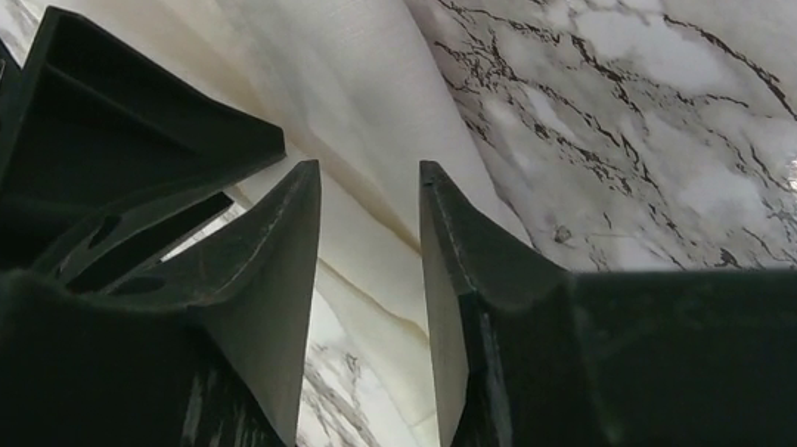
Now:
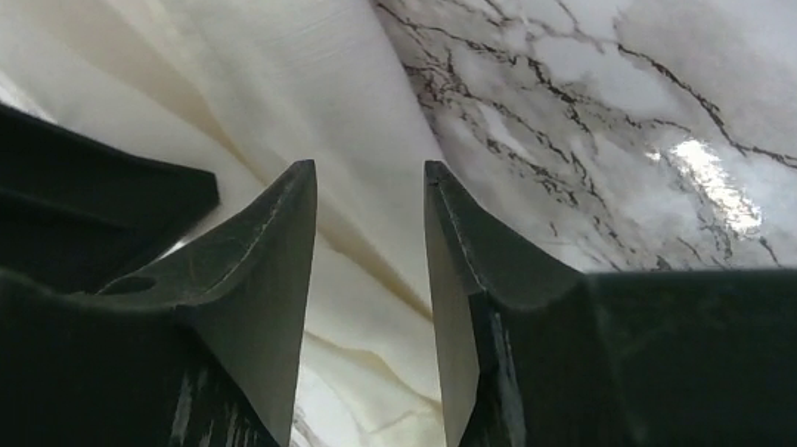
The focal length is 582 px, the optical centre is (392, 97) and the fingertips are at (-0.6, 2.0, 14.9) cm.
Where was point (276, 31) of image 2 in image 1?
[311, 19]
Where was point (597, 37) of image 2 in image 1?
[641, 9]
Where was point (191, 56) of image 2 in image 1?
[243, 51]
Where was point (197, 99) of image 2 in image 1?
[250, 92]
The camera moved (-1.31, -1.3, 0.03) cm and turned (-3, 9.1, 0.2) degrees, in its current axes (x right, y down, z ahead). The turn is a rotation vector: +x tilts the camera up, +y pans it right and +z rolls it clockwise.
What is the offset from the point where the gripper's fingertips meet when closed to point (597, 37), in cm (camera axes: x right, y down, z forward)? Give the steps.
Same point in image 1: (641, 9)
Lens distortion: small
Corrected for the turn = (641, 9) rotated by (3, -9.1, -0.2) degrees = (539, -18)
Disparity in x = 539 - 597 = -58 px
Pixels from centre = 539 - 392 = 147 px
Depth = (focal length × move right - pixels from centre × move ahead) / disparity = (582 × (-1.31) - 147 × 0.03) / (-58) = (-762.42 - 4.41) / (-58) = -766.83 / (-58) = 13.2 cm
Right of the camera = (x - centre x) × depth / focal length = (597 - 392) × 13.2 / 582 = 4.6 cm
Down from the camera = (y - centre y) × depth / focal length = (37 - 97) × 13.2 / 582 = -1.4 cm
Offset = (right, down, depth) - fingertips = (4.6, -1.4, 13.2) - (-0.6, 2.0, 14.9) = (5.2, -3.4, -1.7) cm
Would closing now pinch that exact spot? no
